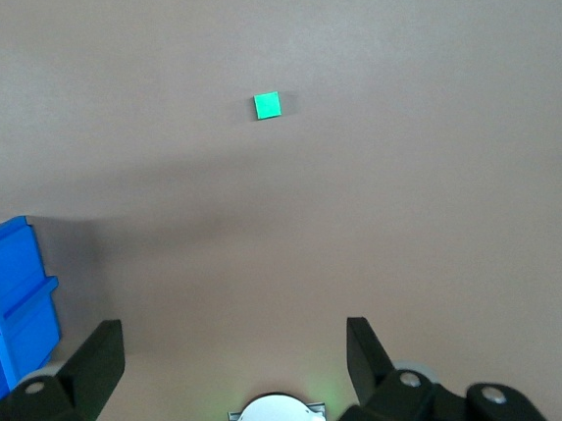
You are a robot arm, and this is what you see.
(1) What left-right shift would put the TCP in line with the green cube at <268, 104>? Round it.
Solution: right 3 cm
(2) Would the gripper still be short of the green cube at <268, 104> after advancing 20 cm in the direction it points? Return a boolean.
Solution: true
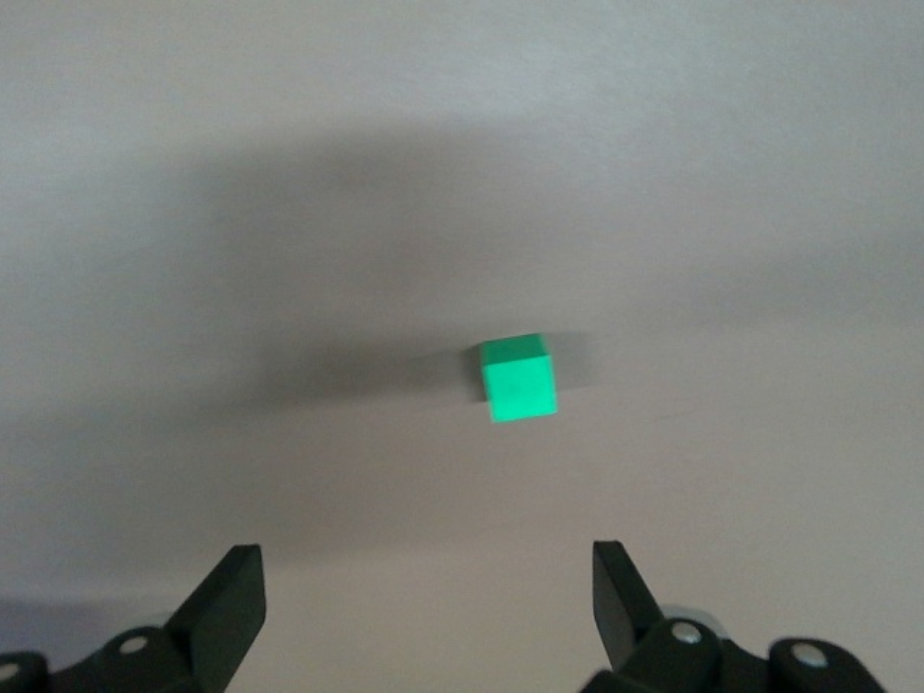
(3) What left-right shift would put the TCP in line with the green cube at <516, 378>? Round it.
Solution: right 4 cm
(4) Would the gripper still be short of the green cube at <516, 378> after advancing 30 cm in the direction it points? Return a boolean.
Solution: false
